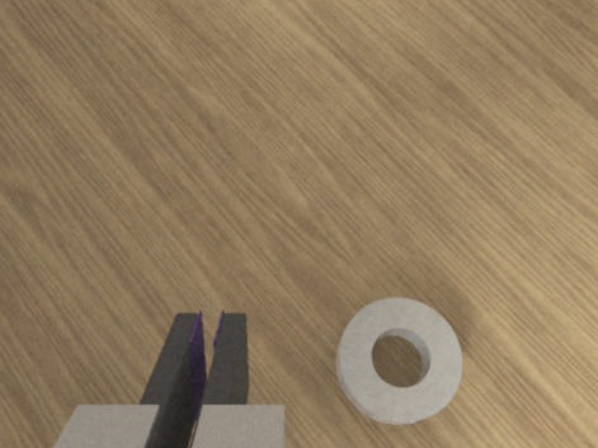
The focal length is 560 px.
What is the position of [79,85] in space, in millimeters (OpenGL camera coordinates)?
(-146, 92, -381)

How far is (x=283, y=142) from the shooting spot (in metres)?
0.370

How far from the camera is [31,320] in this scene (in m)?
0.317

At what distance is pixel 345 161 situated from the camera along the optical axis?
36.6 cm

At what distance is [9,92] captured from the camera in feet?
1.235

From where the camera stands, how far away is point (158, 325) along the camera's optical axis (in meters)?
0.318

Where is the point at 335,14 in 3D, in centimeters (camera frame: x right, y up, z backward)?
(2.7, 15.2, -41.5)

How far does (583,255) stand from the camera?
0.347 meters

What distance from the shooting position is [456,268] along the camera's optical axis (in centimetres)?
34.0

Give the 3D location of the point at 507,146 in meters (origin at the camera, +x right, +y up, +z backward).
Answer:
(0.139, 0.051, -0.376)

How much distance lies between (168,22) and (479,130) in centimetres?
22.9

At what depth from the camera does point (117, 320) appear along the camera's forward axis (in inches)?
12.54

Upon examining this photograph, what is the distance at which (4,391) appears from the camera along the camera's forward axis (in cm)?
30.1
